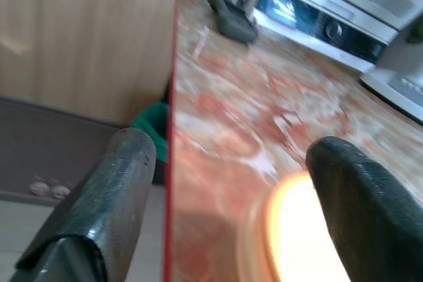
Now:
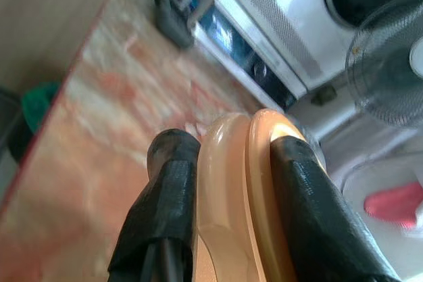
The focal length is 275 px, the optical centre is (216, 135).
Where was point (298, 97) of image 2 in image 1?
[388, 43]
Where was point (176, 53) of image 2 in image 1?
[245, 50]
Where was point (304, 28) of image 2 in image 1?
out of view
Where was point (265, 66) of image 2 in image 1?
[339, 24]
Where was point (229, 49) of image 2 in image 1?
[293, 21]
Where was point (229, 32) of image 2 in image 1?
[289, 4]
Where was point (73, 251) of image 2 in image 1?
[221, 244]
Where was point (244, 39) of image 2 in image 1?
[307, 4]
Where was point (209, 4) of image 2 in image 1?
out of view
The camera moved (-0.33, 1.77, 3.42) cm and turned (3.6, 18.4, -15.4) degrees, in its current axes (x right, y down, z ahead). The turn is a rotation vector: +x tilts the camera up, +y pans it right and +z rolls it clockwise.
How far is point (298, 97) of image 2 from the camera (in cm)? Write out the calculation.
Same point in image 1: (388, 43)
Lens distortion: small
Without the rotation = (388, 43) rotated by (-3.6, -18.4, 15.4) degrees = (295, 104)
Disparity in y = 104 - 97 = 7 px, too small to triangulate
Estimated depth ≈ 118.0 cm
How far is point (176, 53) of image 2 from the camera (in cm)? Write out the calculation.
Same point in image 1: (245, 50)
Lens distortion: small
Without the rotation = (245, 50) rotated by (-3.6, -18.4, 15.4) degrees = (176, 67)
Disparity in y = 67 - 53 = 14 px
Pixels from centre = 67 - 135 = -68 px
Depth = (focal length × move down - pixels from centre × move ahead) / disparity = (275 × 1.77 - (-68) × 3.42) / 14 = (486.75 - (-232.56)) / 14 = 719.31 / 14 = 51.4 cm
